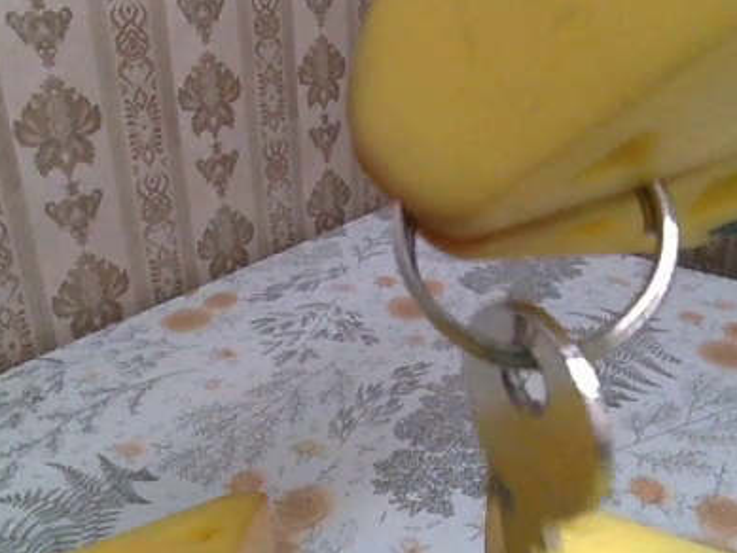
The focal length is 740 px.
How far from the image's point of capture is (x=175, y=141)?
617 mm

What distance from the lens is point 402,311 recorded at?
0.60 m

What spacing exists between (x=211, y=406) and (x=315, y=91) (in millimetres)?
367

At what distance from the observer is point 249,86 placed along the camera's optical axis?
0.66 m

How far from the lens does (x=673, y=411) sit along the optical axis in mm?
470

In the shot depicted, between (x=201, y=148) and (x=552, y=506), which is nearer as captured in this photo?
(x=552, y=506)

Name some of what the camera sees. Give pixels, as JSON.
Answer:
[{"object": "key", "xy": [542, 444]}, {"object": "metal ring", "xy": [533, 296]}]

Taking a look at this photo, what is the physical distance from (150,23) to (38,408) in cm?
30.1

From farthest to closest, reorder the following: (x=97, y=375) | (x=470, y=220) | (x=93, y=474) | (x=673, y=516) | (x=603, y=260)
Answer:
(x=603, y=260)
(x=97, y=375)
(x=93, y=474)
(x=673, y=516)
(x=470, y=220)

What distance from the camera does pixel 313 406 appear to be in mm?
484

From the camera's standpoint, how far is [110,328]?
1.920 ft

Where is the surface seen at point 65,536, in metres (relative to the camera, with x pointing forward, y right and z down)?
(0.381, -0.156, 0.134)

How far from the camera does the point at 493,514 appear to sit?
0.286ft

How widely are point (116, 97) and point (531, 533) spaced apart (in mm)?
557

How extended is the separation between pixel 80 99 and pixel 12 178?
77 mm

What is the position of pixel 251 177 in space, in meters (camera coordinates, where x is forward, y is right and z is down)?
(0.692, -0.110, -0.094)

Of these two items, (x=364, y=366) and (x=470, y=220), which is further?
(x=364, y=366)

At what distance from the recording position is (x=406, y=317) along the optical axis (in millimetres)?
593
